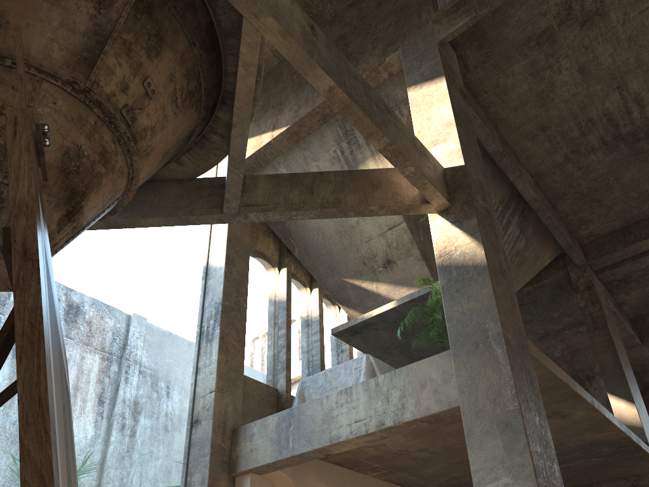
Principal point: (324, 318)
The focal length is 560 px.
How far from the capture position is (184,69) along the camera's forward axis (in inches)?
208

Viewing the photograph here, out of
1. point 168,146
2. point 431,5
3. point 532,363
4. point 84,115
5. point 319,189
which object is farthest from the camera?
point 431,5

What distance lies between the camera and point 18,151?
0.62 m

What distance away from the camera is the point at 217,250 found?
10237 mm

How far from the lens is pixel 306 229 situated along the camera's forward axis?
35.7ft

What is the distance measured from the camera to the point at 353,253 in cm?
1050

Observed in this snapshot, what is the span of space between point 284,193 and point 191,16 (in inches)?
91.9

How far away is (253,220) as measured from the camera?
6988 millimetres

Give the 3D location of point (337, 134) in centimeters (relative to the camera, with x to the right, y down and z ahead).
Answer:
(24, -336, 1015)

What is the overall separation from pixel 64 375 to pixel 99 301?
5188 cm

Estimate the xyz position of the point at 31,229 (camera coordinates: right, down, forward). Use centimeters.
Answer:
(-30, -9, 57)

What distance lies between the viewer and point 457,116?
760 cm

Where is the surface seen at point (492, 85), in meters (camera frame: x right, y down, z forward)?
(2.90, -4.04, 9.65)

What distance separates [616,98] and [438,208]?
18.1 feet

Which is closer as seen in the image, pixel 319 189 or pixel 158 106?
pixel 158 106

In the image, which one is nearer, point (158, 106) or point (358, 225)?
point (158, 106)

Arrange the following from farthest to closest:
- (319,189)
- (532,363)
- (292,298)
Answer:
(292,298), (319,189), (532,363)

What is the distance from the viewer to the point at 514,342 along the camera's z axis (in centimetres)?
588

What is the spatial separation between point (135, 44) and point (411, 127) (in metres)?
5.80

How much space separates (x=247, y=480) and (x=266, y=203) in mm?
3980

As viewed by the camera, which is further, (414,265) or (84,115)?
(414,265)

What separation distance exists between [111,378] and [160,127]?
4739 centimetres

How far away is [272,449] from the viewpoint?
309 inches
